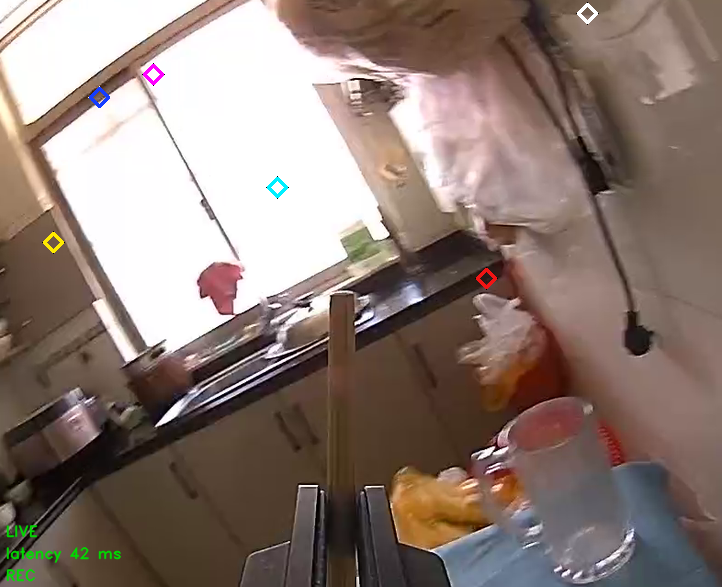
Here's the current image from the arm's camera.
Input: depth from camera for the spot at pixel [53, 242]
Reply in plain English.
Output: The camera is separated from the spot at pixel [53, 242] by 2.01 meters.
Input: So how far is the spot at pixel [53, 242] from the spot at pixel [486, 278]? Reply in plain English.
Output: The segment joining the spot at pixel [53, 242] and the spot at pixel [486, 278] has a length of 1.66 meters.
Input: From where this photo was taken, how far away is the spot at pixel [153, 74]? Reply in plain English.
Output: Looking through the camera, the spot at pixel [153, 74] is about 2.01 meters away.
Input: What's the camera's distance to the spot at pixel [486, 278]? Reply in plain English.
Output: Measured from the camera, the spot at pixel [486, 278] is 1.43 meters away.
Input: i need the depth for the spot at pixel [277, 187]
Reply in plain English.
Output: The picture puts the spot at pixel [277, 187] at a depth of 2.05 meters.
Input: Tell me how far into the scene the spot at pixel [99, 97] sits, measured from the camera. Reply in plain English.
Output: In camera coordinates, the spot at pixel [99, 97] has a depth of 2.02 meters.
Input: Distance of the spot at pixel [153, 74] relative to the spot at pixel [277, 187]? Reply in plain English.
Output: The spot at pixel [277, 187] and the spot at pixel [153, 74] sit about 0.70 meters from each other.
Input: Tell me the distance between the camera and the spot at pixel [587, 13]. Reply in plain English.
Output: The spot at pixel [587, 13] has a depth from the camera of 0.40 meters.
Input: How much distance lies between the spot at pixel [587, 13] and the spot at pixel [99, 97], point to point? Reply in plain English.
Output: Straight-line distance, the spot at pixel [587, 13] to the spot at pixel [99, 97]: 2.11 meters.
